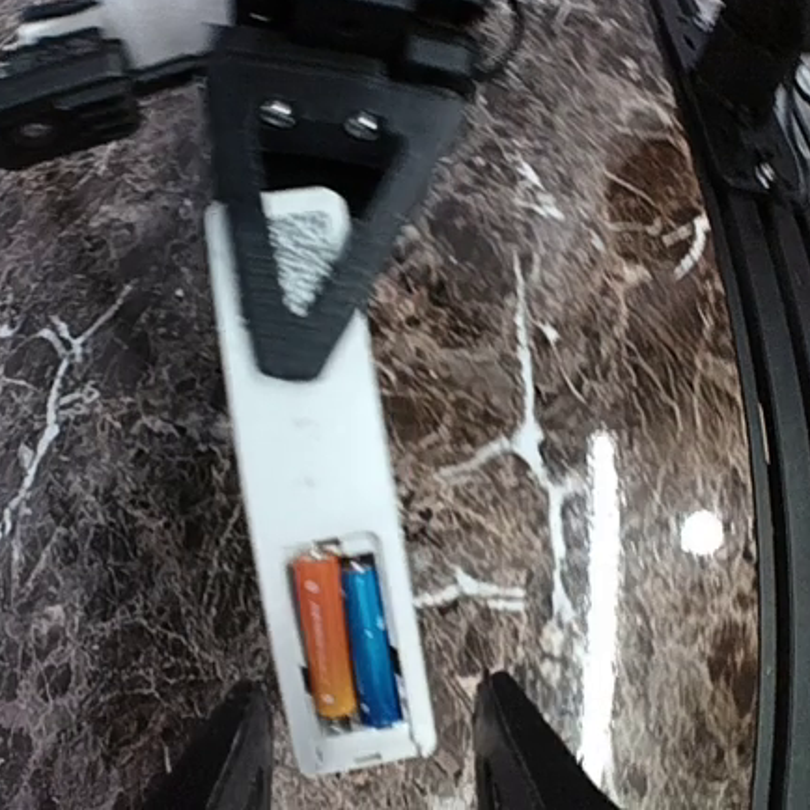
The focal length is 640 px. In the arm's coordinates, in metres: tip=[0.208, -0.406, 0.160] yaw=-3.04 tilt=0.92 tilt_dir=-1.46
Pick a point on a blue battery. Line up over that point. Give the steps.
Blue battery: pixel (361, 581)
Spot straight below the gripper: (378, 698)
Offset right in the picture: about -0.003 m
Offset up in the picture: about 0.027 m
Picture right, in the arm's axes = (cos(yaw), sin(yaw)) = (cos(-3.04), sin(-3.04)) = (-0.995, -0.101)
Picture up, in the arm's axes = (-sin(yaw), cos(yaw)) = (0.101, -0.995)
Move = offset right * picture right + offset up * picture up = -0.003 * (-0.995, -0.101) + 0.027 * (0.101, -0.995) = (0.006, -0.027) m
Goal = tip + move = (0.208, -0.406) + (0.006, -0.027) = (0.214, -0.433) m
Length of the move = sqrt(0.006^2 + (-0.027)^2) = 0.028 m
Already lined up (within 0.02 m)? 0.028 >= 0.02, so no
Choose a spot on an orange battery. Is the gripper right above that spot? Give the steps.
Orange battery: pixel (320, 575)
Spot straight below the gripper: (378, 698)
Offset right in the picture: about -0.013 m
Offset up in the picture: about 0.028 m
Picture right, in the arm's axes = (cos(yaw), sin(yaw)) = (cos(-3.04), sin(-3.04)) = (-0.995, -0.101)
Picture up, in the arm's axes = (-sin(yaw), cos(yaw)) = (0.101, -0.995)
Move = offset right * picture right + offset up * picture up = -0.013 * (-0.995, -0.101) + 0.028 * (0.101, -0.995) = (0.016, -0.027) m
Goal = tip + move = (0.208, -0.406) + (0.016, -0.027) = (0.224, -0.433) m
Length of the move = sqrt(0.016^2 + (-0.027)^2) = 0.031 m
Lined up (within 0.02 m)? 0.031 >= 0.02, so no
